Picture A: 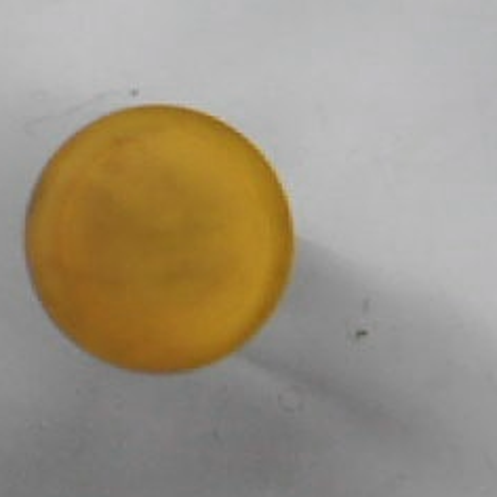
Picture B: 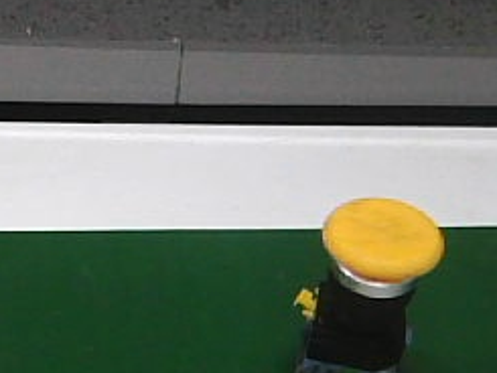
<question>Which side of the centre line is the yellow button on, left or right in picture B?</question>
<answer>Right.</answer>
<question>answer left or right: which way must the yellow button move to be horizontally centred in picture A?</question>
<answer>Right.</answer>
